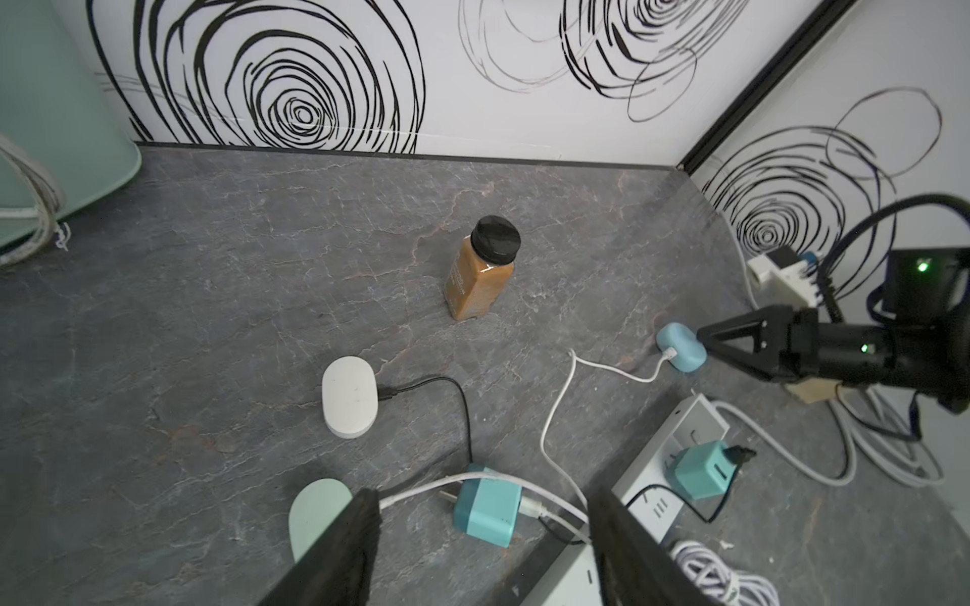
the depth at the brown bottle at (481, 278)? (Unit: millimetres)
About 300 mm from the camera.
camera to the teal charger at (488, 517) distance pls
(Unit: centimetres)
The teal charger at (488, 517) sits about 24.9 cm away.
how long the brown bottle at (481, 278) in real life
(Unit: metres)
0.109 m end to end.
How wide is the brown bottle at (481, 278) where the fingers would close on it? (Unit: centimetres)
5.0 cm wide.
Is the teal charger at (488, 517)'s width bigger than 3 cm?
yes
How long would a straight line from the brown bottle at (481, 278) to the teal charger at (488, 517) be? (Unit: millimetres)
About 176 mm, straight-line.
